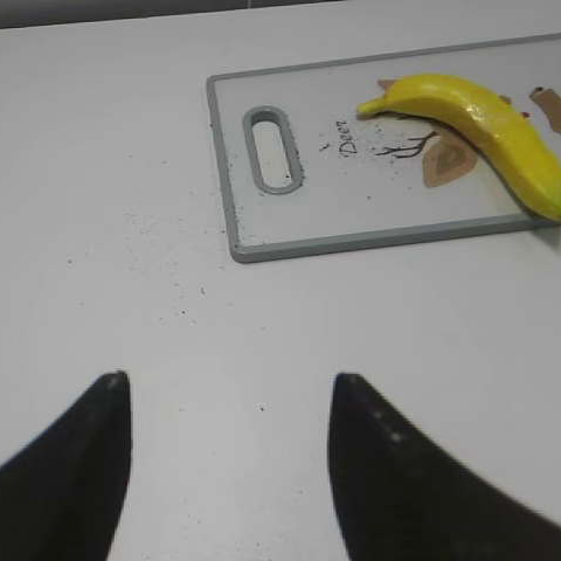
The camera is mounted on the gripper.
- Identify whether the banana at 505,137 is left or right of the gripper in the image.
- Right, judging by the image.
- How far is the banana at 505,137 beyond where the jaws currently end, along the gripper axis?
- 342 millimeters or so.
